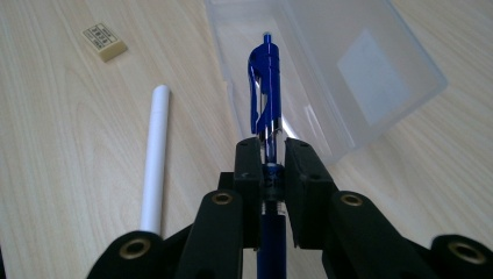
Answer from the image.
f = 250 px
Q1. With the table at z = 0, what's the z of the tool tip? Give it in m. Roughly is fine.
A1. 0.07

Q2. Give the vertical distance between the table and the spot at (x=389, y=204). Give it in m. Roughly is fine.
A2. 0.00

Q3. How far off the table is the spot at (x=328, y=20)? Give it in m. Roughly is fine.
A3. 0.05

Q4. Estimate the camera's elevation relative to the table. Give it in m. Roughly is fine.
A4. 0.18

